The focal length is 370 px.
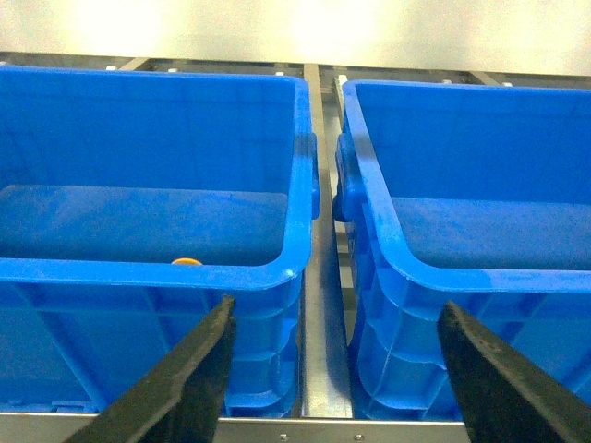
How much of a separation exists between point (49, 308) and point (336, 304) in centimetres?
23.8

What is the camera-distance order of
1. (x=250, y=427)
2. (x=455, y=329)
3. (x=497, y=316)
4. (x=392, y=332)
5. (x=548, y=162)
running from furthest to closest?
(x=548, y=162) > (x=250, y=427) > (x=392, y=332) > (x=497, y=316) > (x=455, y=329)

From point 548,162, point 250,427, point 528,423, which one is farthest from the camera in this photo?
point 548,162

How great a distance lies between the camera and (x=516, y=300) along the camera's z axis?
0.192 meters

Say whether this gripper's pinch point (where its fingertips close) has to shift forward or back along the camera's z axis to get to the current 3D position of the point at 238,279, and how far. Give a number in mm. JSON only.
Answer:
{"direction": "forward", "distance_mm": 78}

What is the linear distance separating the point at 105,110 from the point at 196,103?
0.111m

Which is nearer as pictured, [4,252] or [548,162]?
[4,252]

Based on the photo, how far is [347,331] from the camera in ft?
1.127

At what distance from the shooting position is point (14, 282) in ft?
0.578

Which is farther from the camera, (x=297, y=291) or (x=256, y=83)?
(x=256, y=83)

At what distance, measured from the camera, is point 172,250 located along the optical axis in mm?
433

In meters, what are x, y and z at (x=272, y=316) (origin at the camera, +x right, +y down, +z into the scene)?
(-0.017, 0.045, 0.200)

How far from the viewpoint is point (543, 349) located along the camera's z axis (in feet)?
0.734

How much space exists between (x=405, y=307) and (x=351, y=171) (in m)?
0.135

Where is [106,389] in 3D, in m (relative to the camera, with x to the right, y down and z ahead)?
(-0.136, 0.108, 0.252)

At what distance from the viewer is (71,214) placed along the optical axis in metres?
0.472

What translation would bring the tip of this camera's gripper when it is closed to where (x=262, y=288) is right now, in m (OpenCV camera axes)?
(-0.029, 0.004, 0.077)

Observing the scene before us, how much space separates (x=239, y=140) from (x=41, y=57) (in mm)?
896

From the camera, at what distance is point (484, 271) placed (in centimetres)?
18.9

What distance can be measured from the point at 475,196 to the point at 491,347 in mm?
492

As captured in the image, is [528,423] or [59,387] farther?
[59,387]

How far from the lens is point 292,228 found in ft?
0.703

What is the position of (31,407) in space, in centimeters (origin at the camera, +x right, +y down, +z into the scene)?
(-19.9, 12.8, 26.9)

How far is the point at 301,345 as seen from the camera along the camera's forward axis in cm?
32.7

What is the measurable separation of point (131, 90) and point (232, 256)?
0.224 metres

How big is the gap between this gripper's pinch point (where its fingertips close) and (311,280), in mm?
288

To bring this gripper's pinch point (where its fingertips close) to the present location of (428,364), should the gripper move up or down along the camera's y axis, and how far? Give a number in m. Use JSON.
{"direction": "down", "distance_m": 0.063}
